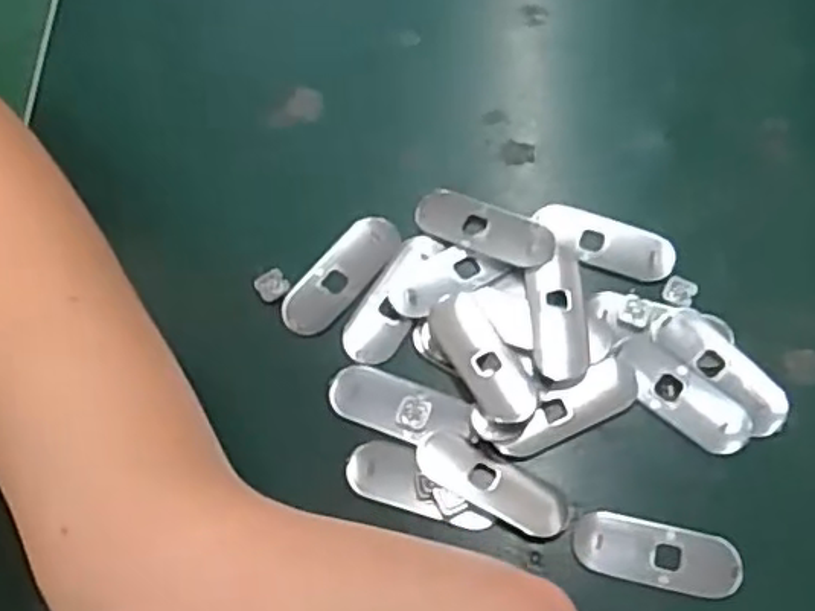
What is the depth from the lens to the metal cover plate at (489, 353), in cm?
27.7
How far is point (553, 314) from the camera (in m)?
0.281
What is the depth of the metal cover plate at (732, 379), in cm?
27.7
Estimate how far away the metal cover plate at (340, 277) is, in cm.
29.3
